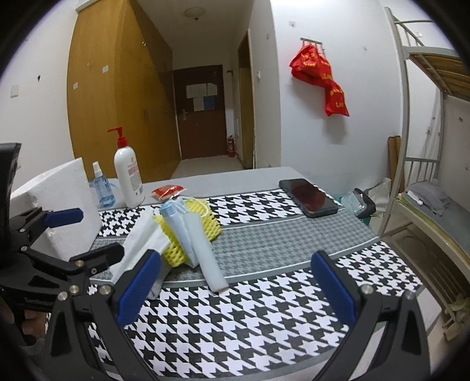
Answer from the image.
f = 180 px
Input: Width of the pale foam tube at (216, 281) please. Give it in centimetres. Reply in plain English.
Output: roughly 2.3 centimetres
Input: I want to know how far the pale foam tube at (216, 281) is from the camera. Give it in centimetres. Reply in plain English.
Output: It's roughly 19.2 centimetres from the lens.
